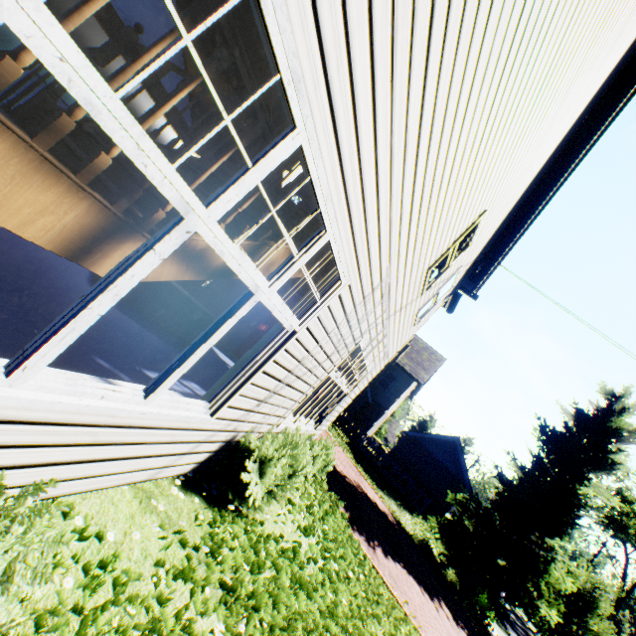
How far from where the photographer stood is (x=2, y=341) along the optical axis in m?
3.07

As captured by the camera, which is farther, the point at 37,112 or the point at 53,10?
the point at 53,10

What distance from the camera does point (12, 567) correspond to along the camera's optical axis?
1.42m

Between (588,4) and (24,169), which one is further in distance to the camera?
(588,4)

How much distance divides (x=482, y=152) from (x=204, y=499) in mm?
5207

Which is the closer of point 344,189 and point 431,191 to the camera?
point 344,189

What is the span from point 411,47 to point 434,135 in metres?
0.97

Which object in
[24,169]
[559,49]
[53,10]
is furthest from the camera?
[53,10]

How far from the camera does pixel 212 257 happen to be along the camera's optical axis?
2.10 metres

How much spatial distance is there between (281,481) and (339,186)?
13.4 ft

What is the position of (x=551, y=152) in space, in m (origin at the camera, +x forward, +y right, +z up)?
(6.58, 4.82, 3.42)

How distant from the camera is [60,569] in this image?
59.2 inches

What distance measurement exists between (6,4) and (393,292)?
4602 millimetres

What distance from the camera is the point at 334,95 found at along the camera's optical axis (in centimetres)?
172

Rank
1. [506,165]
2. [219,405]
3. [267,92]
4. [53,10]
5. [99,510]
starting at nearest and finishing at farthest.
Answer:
[99,510] < [219,405] < [267,92] < [506,165] < [53,10]

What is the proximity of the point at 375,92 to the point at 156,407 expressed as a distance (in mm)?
2674

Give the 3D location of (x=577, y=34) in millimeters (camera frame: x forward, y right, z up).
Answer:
(3559, 2908, 3175)

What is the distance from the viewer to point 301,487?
6.44 metres

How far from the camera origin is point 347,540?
614cm

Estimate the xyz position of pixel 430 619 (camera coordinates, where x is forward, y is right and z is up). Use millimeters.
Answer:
(9266, 3286, -8788)

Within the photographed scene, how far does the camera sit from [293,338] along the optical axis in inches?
132

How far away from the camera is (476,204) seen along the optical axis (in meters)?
5.09

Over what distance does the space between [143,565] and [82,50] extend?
430 cm
